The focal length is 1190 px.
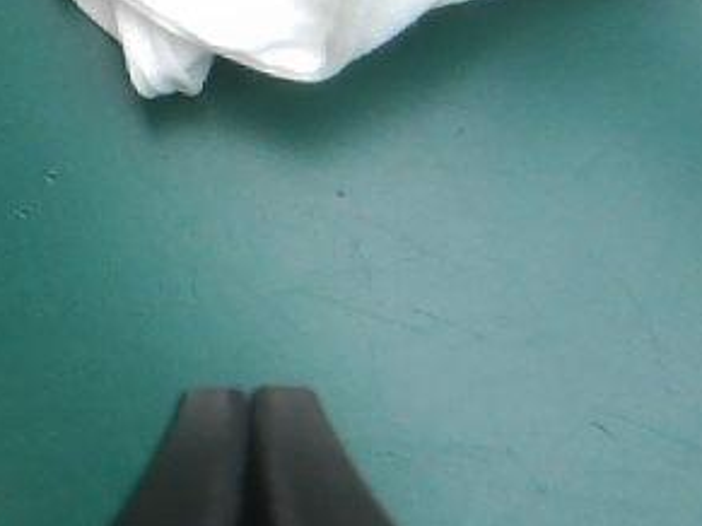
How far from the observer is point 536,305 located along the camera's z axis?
0.36 meters

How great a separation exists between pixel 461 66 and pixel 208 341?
0.11 metres

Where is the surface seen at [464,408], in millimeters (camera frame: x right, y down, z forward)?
(32, 42, 352)

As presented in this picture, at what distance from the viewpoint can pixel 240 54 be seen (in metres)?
0.34

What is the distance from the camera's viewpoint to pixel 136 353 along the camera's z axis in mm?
349

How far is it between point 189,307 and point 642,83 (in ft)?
0.50

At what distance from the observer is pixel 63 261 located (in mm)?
351

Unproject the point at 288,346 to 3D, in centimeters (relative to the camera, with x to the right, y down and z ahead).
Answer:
(-1.8, 2.4, 35.2)

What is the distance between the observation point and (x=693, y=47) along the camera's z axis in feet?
1.22

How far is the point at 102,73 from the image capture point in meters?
0.36

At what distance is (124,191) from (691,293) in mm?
169

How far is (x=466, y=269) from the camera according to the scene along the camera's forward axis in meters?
0.36

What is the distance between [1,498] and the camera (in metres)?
0.34

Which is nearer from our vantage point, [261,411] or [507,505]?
[261,411]

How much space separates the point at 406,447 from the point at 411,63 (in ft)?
0.38

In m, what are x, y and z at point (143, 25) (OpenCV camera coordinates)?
(-0.061, -0.070, 0.345)

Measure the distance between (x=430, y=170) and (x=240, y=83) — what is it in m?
0.06

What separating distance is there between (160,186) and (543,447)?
0.441 ft

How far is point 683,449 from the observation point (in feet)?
1.16
